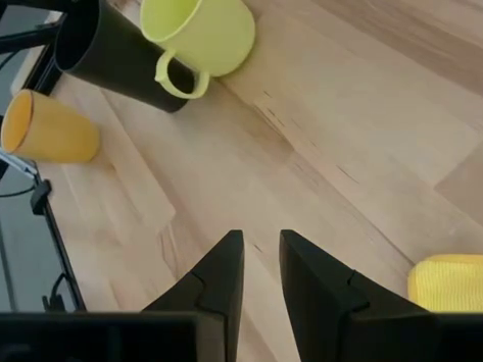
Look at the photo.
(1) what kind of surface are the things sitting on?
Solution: a light wooden tabletop
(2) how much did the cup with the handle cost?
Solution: can't tell from the photo
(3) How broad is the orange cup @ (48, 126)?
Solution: Approximately 8.5 centimetres
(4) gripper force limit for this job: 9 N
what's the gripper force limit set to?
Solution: 9 N
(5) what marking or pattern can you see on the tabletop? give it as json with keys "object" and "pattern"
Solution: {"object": "tabletop", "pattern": "wood grain"}
